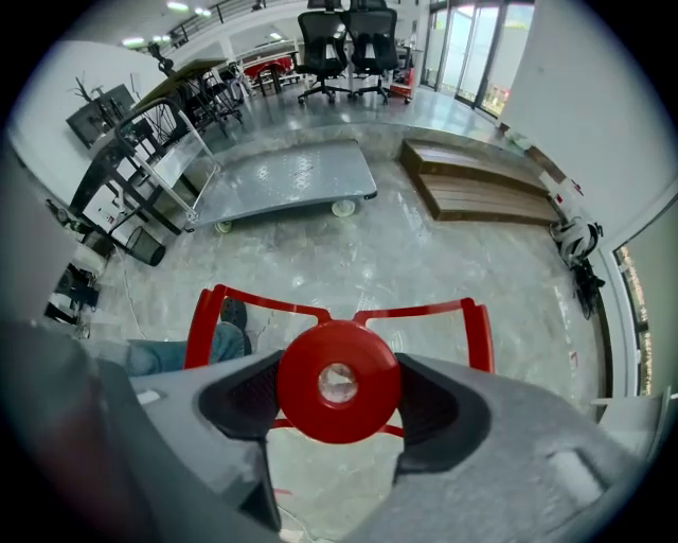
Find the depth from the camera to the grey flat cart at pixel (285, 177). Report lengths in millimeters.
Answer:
770 millimeters
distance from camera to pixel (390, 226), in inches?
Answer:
33.1 inches
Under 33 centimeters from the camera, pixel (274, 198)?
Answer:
no
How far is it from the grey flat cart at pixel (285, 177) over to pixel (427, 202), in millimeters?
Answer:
848 millimeters
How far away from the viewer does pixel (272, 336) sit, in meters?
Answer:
0.637 meters
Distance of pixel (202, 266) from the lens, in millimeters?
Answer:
791 millimeters
